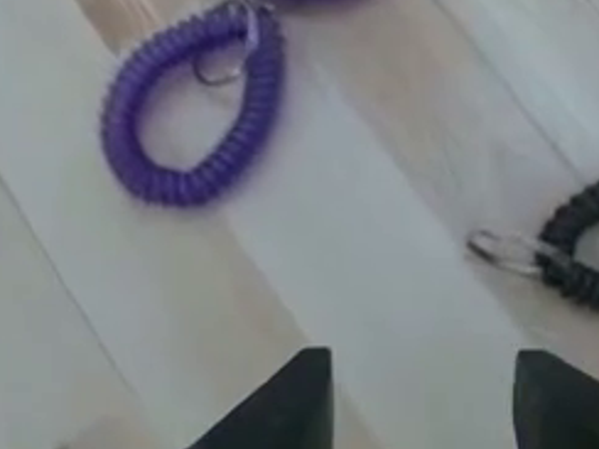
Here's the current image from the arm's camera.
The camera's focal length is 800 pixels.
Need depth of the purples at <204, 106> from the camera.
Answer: 211mm
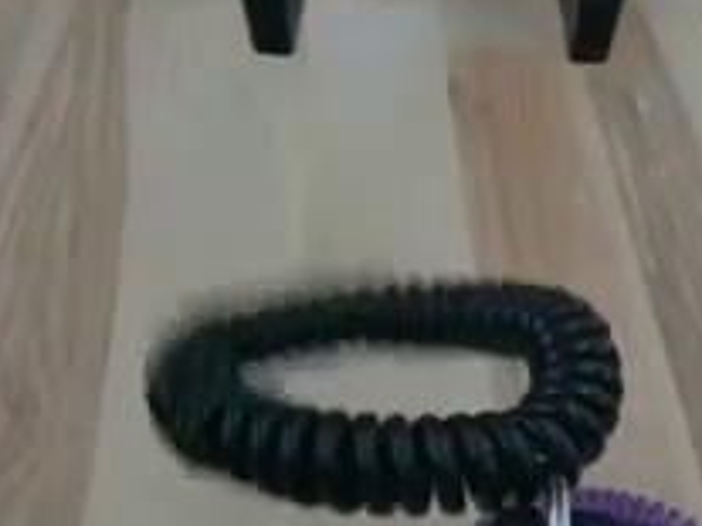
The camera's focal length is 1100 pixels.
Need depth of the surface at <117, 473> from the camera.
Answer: 230mm
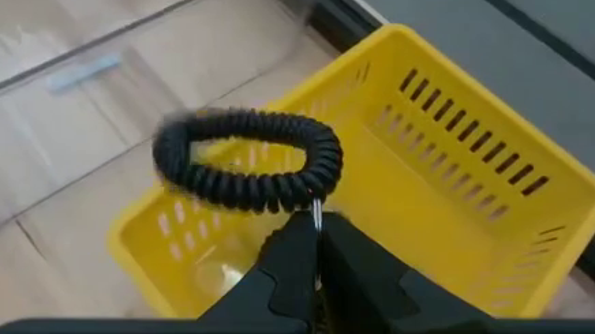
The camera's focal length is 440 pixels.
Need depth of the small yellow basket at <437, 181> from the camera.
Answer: 221mm
